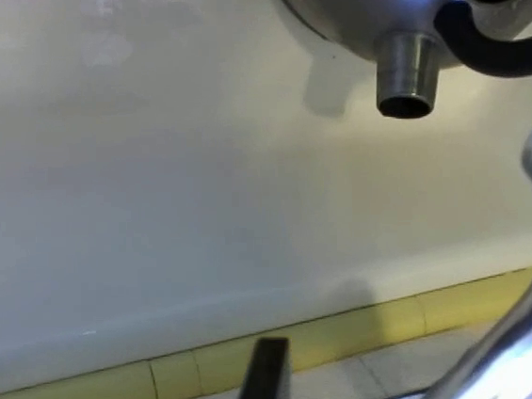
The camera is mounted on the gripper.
| the spout at 406,76 width (real) (centimeters) | 3.5 |
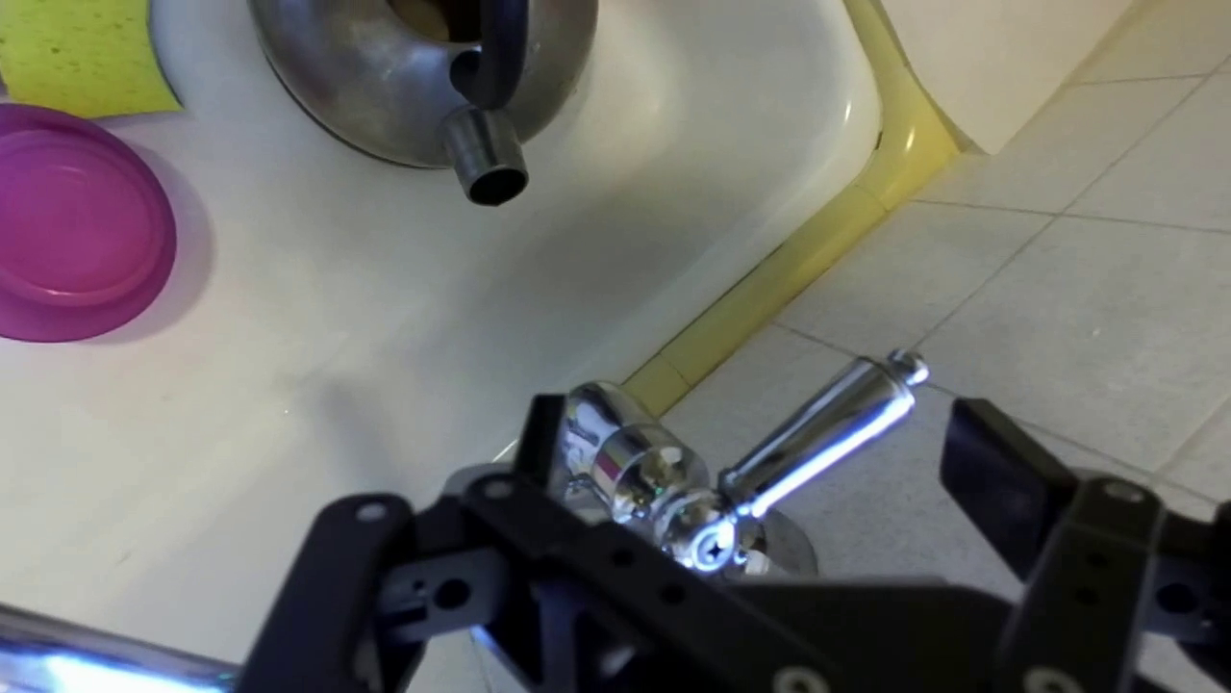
| the handle at 866,400 width (real) (centimeters) | 1.7 |
